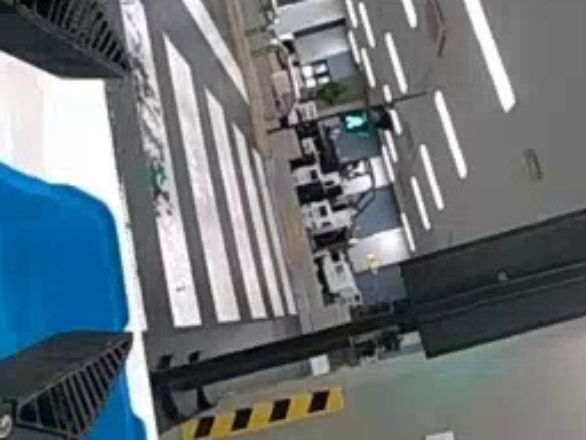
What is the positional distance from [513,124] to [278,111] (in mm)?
4086

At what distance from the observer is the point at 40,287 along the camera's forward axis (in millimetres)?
467

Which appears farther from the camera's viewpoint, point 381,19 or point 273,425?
point 381,19

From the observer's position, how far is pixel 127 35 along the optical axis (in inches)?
120.66

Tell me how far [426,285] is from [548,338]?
0.980 m

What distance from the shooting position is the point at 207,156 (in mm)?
4156

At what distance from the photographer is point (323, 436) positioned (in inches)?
91.01

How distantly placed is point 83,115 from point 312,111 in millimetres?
7463

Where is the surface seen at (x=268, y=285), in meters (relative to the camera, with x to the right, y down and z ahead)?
(-0.249, 0.682, 5.278)

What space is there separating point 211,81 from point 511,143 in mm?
3038

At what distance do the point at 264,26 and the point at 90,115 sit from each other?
24.707 feet

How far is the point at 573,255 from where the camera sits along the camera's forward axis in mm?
1611

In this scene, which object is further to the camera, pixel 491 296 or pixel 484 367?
pixel 484 367

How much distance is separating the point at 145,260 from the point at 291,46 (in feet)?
20.306

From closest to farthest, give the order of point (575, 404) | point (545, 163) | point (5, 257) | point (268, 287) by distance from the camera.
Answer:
1. point (5, 257)
2. point (575, 404)
3. point (545, 163)
4. point (268, 287)

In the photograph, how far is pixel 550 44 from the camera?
3.479m

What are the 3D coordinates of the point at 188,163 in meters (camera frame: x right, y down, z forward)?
(-0.749, -0.408, 3.601)

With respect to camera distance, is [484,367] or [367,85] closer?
[484,367]

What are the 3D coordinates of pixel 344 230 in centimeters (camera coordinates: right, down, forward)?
(93.5, 17.9, 898.3)

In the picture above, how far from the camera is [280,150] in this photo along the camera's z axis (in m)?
7.685

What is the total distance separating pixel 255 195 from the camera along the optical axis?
5799mm

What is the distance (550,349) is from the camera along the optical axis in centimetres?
219.6

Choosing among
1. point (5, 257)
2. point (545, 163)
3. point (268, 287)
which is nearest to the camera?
point (5, 257)
